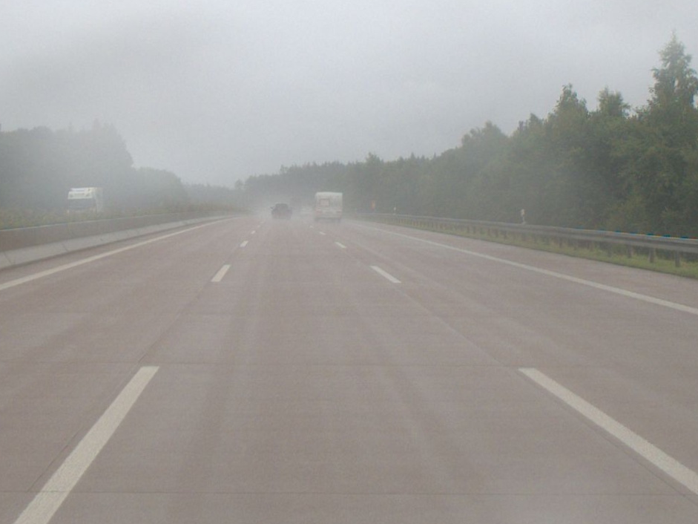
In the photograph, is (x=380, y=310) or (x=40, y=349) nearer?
(x=40, y=349)

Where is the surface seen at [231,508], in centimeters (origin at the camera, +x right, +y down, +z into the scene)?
(-60, 118, 612)

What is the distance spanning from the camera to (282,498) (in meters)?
6.35

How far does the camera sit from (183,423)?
27.9 ft

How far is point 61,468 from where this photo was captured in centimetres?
683

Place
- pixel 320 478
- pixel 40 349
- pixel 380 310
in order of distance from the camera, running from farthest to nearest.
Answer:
pixel 380 310 > pixel 40 349 > pixel 320 478

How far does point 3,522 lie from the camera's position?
5787mm

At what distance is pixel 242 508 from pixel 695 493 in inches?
95.2

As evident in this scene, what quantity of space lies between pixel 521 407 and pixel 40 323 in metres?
7.68

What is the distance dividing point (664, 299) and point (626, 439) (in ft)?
40.1

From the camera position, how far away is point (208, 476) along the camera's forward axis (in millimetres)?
6845

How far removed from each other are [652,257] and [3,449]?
25.9 metres

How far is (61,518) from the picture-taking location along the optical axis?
19.3 ft

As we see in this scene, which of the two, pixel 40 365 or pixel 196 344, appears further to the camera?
pixel 196 344

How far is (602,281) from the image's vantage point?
23.8 metres

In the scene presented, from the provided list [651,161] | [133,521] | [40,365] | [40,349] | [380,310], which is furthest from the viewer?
[651,161]

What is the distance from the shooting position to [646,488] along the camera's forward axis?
21.9 feet

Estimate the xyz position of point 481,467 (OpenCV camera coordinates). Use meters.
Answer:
(0.78, 1.14, 7.09)

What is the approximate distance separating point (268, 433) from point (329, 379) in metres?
2.42

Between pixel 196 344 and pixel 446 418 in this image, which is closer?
pixel 446 418

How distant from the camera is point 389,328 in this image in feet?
48.7

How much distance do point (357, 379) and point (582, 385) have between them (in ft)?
6.30

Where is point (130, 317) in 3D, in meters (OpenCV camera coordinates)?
(-2.95, 0.71, 16.21)
